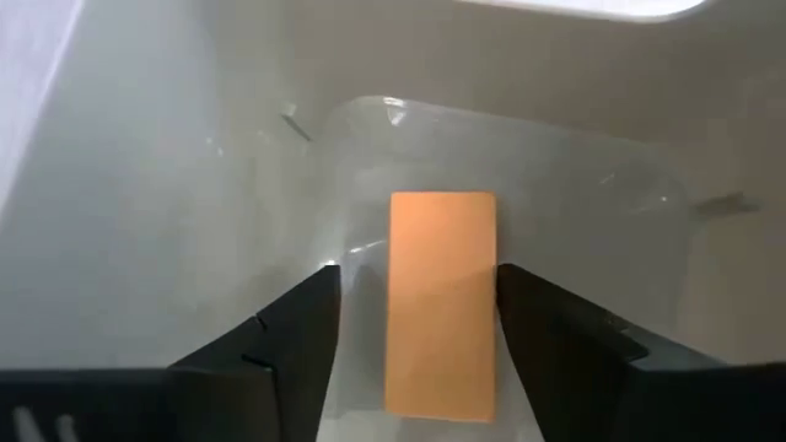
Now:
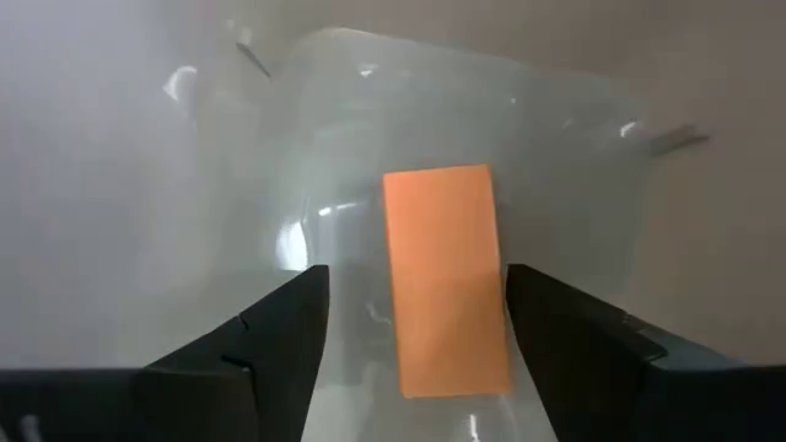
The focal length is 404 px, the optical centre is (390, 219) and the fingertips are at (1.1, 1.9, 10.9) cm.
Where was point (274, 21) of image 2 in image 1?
[315, 92]
